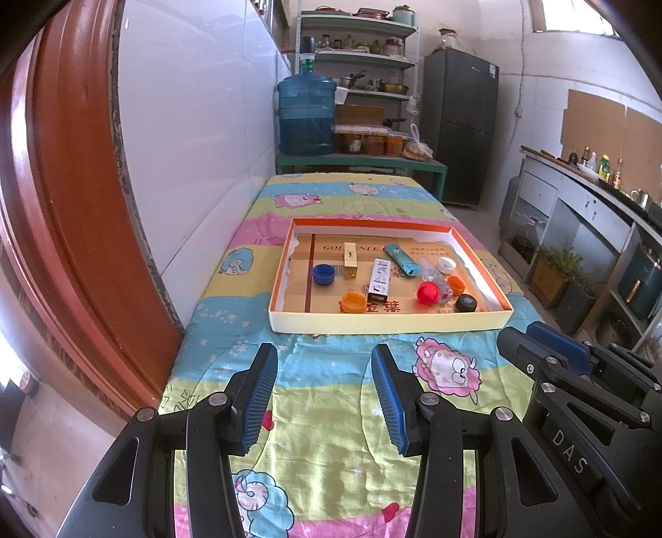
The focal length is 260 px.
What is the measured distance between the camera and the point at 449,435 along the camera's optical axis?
0.183ft

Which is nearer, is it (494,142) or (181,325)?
(181,325)

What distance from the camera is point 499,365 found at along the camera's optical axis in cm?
23.9

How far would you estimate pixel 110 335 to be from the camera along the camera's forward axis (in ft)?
0.512

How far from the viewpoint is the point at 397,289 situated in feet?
1.106

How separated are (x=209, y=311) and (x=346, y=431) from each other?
0.706 feet

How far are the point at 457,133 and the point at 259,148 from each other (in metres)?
1.864

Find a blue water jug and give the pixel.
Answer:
[306, 112]

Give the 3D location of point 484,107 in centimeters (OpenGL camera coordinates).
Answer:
(137.1, 152.4, -149.8)

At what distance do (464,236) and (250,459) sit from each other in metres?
0.543

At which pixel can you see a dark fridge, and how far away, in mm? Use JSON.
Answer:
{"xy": [459, 124], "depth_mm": 1629}

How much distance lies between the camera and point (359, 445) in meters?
0.183

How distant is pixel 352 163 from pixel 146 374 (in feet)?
3.639

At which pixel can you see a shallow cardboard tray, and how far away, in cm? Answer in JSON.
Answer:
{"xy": [389, 323], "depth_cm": 26.5}

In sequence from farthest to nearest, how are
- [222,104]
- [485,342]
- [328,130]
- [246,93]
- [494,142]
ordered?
[494,142] → [328,130] → [246,93] → [222,104] → [485,342]

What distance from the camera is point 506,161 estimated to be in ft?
5.566

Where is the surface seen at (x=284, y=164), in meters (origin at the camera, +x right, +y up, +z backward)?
(-0.185, 0.529, -1.044)

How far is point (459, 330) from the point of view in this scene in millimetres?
276

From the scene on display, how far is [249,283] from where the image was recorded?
1.127ft

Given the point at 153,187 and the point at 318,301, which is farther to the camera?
the point at 318,301
